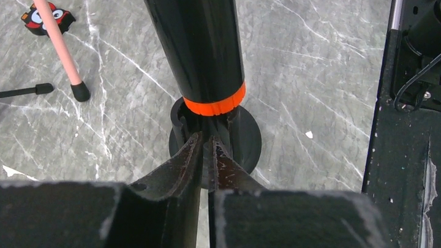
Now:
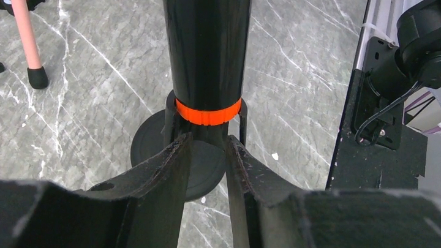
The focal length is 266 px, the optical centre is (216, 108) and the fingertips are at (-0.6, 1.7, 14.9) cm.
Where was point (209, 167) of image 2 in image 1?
[243, 152]
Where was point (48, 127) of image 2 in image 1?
[96, 134]
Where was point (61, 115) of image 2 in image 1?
[105, 122]
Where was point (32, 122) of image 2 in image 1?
[83, 132]
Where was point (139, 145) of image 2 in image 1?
[176, 140]
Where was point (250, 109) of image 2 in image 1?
[278, 91]
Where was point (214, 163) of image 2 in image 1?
[247, 147]
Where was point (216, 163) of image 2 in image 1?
[250, 147]
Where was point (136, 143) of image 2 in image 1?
[173, 139]
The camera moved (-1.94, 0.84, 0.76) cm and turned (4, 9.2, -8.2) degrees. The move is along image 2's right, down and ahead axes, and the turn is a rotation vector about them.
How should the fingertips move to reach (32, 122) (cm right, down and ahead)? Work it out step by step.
Same point in image 1: (83, 132)
Lens distortion: small
With the camera's turn undone = (83, 132) rotated by (-4, -9.2, 8.2) degrees = (20, 130)
Parallax in x = 20 - 32 = -12 px
Pixels from centre = 20 - 216 = -196 px
Depth = (focal length * move right - pixels from centre * move ahead) / parallax = (266 * (-1.94) - (-196) * 0.76) / (-12) = (-516.04 - (-148.96)) / (-12) = -367.08 / (-12) = 30.6 cm
Right of the camera: about -21.5 cm
Down from the camera: about 1.7 cm
From the fingertips = (right, down, depth) - fingertips = (-21.5, 1.7, 30.6) - (-0.6, 1.7, 14.9) = (-20.9, 0.0, 15.7) cm
Would closing now pinch that exact spot? no
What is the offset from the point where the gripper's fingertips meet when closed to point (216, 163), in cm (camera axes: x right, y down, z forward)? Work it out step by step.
Same point in image 1: (250, 147)
Lens distortion: small
With the camera's turn undone = (250, 147) rotated by (-4, -9.2, 8.2) degrees = (200, 167)
Parallax in x = 200 - 216 = -16 px
Pixels from centre = 200 - 216 = -16 px
Depth = (focal length * move right - pixels from centre * move ahead) / parallax = (266 * (-1.94) - (-16) * 0.76) / (-16) = (-516.04 - (-12.16)) / (-16) = -503.88 / (-16) = 31.5 cm
Right of the camera = (x - centre x) * depth / focal length = (216 - 216) * 31.5 / 266 = 0.0 cm
Down from the camera = (y - centre y) * depth / focal length = (163 - 108) * 31.5 / 266 = 6.5 cm
From the fingertips = (right, down, depth) - fingertips = (0.0, 6.5, 31.5) - (-0.6, 1.7, 14.9) = (0.6, 4.8, 16.6) cm
Would closing now pinch that exact spot? no
